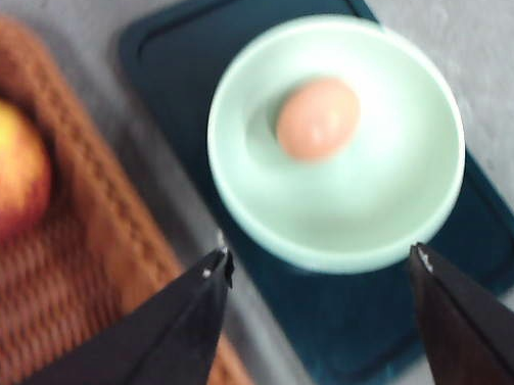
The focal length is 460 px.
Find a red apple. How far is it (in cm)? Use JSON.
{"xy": [17, 167], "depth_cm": 20.9}
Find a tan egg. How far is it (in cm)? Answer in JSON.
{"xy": [319, 114], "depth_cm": 27.9}
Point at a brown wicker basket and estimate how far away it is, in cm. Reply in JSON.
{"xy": [64, 280], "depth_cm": 25.1}
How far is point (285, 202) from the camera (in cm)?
28.0
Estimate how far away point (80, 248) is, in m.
0.257
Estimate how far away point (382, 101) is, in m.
0.297
